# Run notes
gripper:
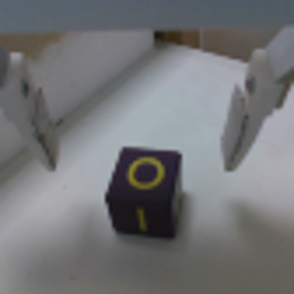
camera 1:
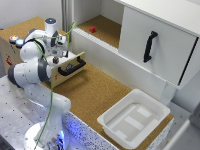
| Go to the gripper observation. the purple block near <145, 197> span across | 3.3 centimeters |
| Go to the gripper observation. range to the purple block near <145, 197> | 17.1 centimeters |
